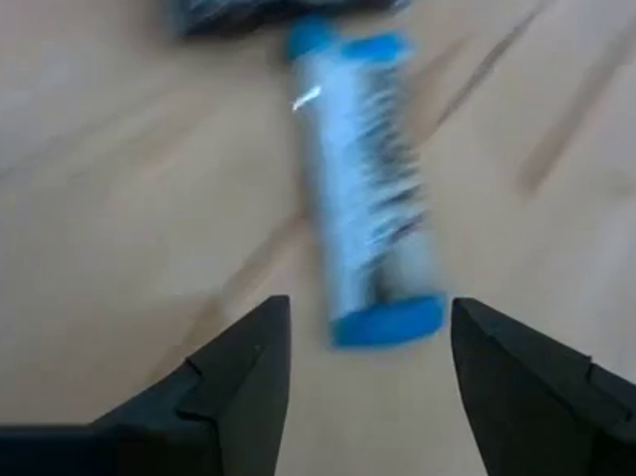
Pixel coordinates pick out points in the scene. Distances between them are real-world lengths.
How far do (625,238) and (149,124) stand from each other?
0.601 ft

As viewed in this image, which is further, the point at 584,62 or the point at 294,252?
the point at 584,62

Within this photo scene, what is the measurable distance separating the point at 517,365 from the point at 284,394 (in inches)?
1.68

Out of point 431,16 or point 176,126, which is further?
point 431,16

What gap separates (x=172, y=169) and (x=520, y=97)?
0.424 feet

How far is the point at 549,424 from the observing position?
69mm

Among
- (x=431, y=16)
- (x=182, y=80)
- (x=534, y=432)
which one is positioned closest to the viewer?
(x=534, y=432)

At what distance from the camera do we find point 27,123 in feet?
0.390

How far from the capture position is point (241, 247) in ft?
0.449

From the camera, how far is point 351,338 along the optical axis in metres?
0.140

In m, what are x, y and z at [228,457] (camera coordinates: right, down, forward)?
(-0.011, 0.027, 0.063)

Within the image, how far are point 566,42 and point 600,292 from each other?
100 mm

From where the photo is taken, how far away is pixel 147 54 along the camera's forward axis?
0.132 m

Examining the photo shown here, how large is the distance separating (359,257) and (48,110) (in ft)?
0.274

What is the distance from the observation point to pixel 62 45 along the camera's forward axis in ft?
0.406

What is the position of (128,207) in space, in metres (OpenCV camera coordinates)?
(-0.046, -0.007, 0.126)

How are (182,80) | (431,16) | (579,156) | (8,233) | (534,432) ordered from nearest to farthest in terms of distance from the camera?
1. (534,432)
2. (8,233)
3. (182,80)
4. (431,16)
5. (579,156)

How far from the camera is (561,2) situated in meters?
0.204

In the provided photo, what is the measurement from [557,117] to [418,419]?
0.125 meters

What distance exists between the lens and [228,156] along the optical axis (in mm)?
138

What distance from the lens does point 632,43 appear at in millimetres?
221

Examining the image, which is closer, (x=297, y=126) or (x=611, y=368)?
(x=297, y=126)

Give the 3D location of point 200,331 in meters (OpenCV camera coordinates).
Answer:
(-0.029, 0.023, 0.130)
